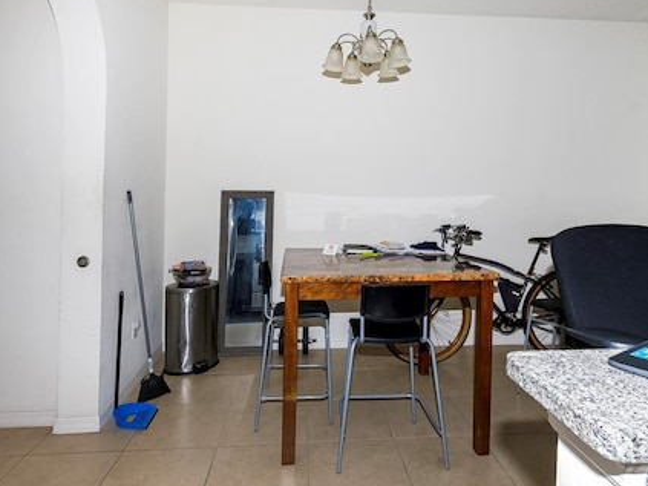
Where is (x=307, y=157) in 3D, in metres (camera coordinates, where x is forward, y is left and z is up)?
(3.58, 0.14, 0.75)

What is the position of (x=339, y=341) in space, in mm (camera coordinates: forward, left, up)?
(3744, -140, -841)

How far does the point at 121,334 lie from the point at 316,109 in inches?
88.4

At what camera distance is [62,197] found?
2.31 m

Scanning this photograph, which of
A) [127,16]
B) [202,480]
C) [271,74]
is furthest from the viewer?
[271,74]

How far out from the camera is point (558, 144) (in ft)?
11.9

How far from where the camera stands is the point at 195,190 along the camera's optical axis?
3.59 metres

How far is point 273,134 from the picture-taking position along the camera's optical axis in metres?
3.56

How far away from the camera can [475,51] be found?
3.53 meters

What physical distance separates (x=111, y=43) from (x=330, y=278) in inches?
70.3

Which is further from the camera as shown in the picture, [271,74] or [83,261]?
[271,74]

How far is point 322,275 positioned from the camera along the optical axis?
6.91ft

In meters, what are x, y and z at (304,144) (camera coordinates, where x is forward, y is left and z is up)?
(3.57, 0.17, 0.86)

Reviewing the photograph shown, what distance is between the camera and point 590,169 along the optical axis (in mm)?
3670

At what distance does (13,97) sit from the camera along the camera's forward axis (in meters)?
2.26

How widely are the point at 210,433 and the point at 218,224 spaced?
170 centimetres

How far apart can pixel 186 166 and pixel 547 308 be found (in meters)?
3.03

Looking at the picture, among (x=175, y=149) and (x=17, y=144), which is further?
(x=175, y=149)

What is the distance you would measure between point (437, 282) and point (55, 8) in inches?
95.4

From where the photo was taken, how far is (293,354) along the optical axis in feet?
6.95

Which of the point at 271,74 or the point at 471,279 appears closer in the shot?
the point at 471,279

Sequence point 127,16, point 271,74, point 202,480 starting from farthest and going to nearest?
point 271,74
point 127,16
point 202,480

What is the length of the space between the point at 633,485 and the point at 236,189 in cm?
335
